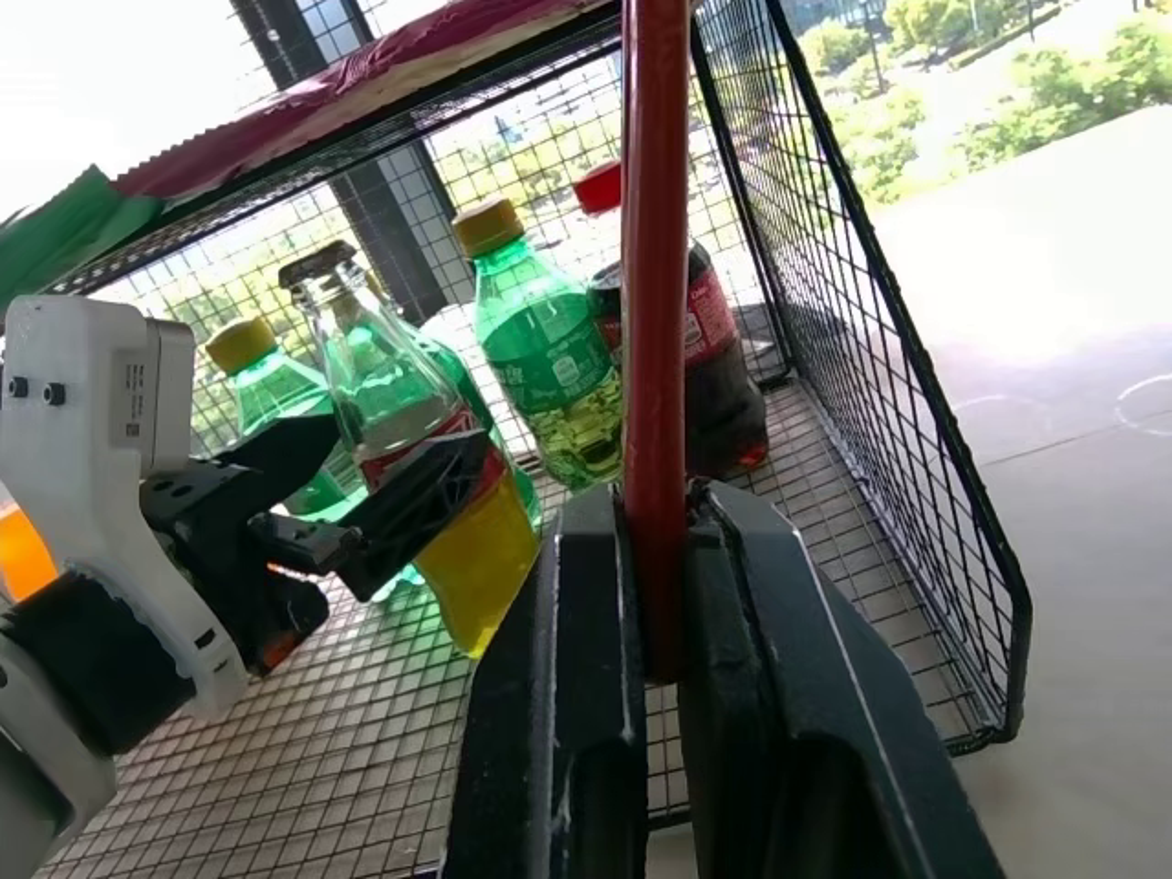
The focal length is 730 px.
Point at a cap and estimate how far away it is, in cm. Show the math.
Location: (486, 227)
Opposite edges: (459, 239), (516, 213)
Apparent size = sqrt((516 - 459)^2 + (239 - 213)^2) = 63 px
True size ≈ 2.9 cm
Depth = focal length * true size / apparent size = 730 * 2.9 / 63 = 33.6 cm
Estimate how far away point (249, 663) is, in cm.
20.1
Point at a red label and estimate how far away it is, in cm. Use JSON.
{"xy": [453, 422], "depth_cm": 27.3}
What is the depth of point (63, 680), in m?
0.17
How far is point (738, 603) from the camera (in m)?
0.07
